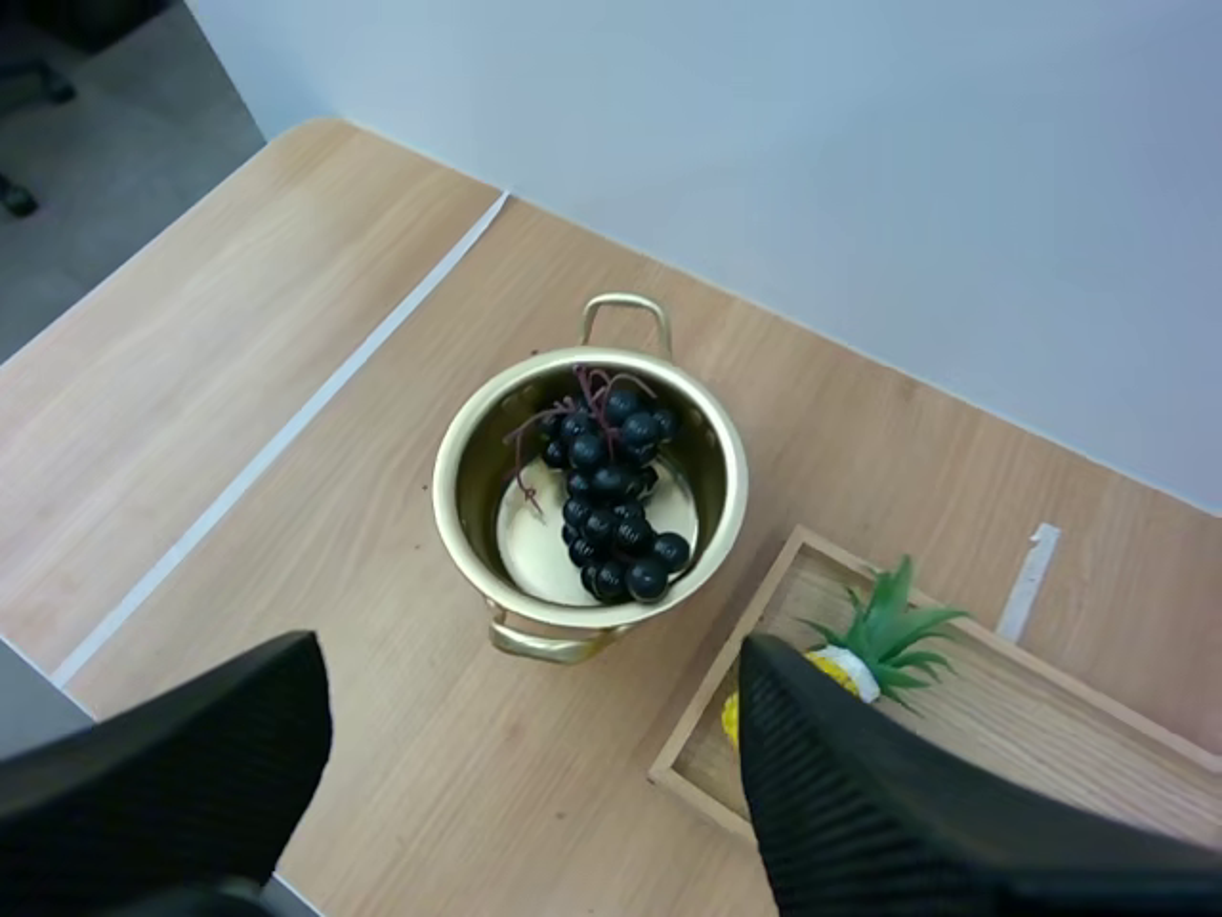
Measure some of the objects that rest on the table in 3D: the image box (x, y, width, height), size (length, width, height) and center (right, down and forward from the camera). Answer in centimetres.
- gold metal pot: [433, 292, 315, 371], [17.0, 16.4, 9.5], [-1.0, 1.8, 41.3] cm

